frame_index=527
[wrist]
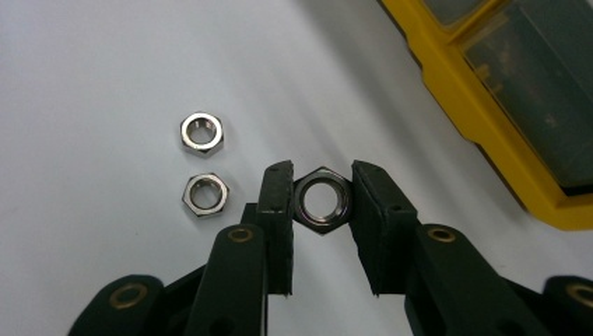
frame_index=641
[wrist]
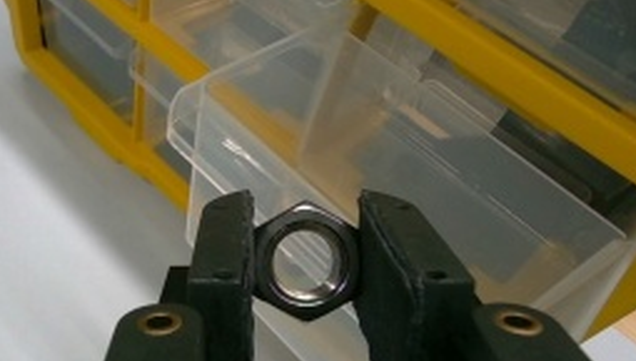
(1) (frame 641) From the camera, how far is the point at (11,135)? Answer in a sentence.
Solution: Looking through the camera, the point at (11,135) is about 36.3 centimetres away.
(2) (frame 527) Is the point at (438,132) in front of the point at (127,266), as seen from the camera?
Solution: nope
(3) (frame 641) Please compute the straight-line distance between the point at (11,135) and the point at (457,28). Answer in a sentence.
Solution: The distance of the point at (11,135) from the point at (457,28) is about 31.8 centimetres.
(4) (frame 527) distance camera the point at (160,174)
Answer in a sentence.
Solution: The camera sees the point at (160,174) at a depth of 15.6 centimetres.
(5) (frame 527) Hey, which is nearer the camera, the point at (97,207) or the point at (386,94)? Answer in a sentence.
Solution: Comparing the point at (97,207) with the point at (386,94), the nearer to the camera is the point at (97,207).
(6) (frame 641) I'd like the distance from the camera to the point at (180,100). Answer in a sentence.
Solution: The camera is separated from the point at (180,100) by 15.0 centimetres.
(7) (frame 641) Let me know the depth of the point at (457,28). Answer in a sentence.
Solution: The point at (457,28) lies at roughly 18.1 centimetres from the camera.
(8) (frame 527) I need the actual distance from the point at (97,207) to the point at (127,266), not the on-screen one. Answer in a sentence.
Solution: The real-world distance between the point at (97,207) and the point at (127,266) is approximately 3.2 centimetres.
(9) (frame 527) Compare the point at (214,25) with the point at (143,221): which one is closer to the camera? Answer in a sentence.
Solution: Looking at the point at (214,25) and the point at (143,221), what sits nearer the lens is the point at (143,221).
